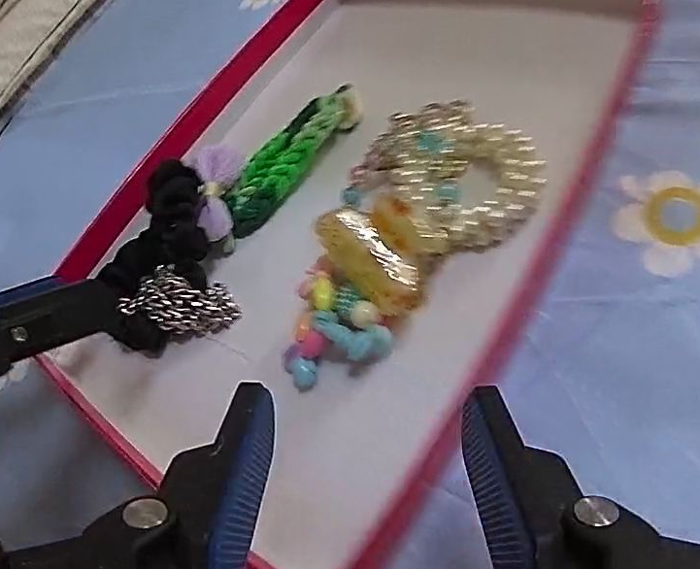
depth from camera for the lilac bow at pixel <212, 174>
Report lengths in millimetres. 267 millimeters
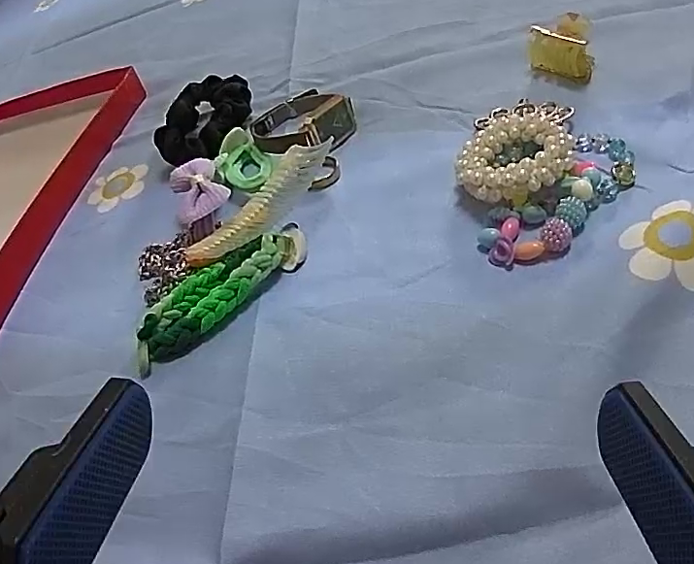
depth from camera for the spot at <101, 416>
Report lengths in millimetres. 98 millimeters
